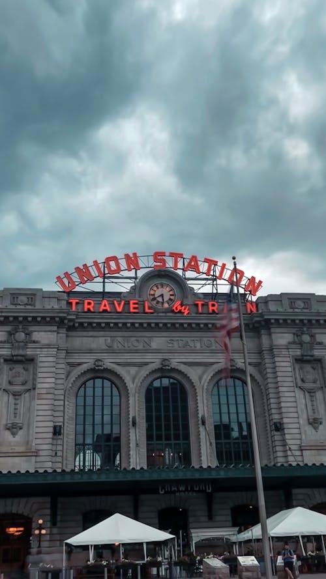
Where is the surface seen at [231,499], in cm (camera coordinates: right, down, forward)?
(490, 1515, 3938)

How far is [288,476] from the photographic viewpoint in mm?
35188

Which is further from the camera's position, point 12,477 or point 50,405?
point 50,405

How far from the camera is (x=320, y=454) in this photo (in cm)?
4103

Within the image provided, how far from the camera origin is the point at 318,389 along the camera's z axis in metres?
43.8

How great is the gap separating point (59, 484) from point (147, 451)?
352 inches

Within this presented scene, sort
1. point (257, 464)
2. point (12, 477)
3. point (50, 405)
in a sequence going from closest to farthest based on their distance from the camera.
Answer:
1. point (257, 464)
2. point (12, 477)
3. point (50, 405)

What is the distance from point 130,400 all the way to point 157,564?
1566 cm

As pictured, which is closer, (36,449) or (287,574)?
(287,574)

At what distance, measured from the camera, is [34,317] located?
139 feet

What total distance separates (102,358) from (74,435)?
6.23 m

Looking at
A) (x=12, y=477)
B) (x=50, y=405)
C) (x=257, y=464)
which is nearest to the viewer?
(x=257, y=464)

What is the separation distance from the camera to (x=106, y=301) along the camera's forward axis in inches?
1773

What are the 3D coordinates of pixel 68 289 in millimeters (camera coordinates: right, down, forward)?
(-8168, 0, 47125)

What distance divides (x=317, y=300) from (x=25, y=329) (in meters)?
24.7

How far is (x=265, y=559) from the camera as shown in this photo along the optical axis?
1970 centimetres

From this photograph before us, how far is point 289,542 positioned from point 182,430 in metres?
11.9

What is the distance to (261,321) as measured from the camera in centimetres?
4534

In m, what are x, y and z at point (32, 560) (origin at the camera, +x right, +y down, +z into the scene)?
(-6.46, 13.47, 27.17)

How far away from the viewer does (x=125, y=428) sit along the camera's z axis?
41.6 meters

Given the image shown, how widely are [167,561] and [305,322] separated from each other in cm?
2293

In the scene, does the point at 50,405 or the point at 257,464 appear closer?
the point at 257,464

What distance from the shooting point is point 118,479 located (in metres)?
33.8
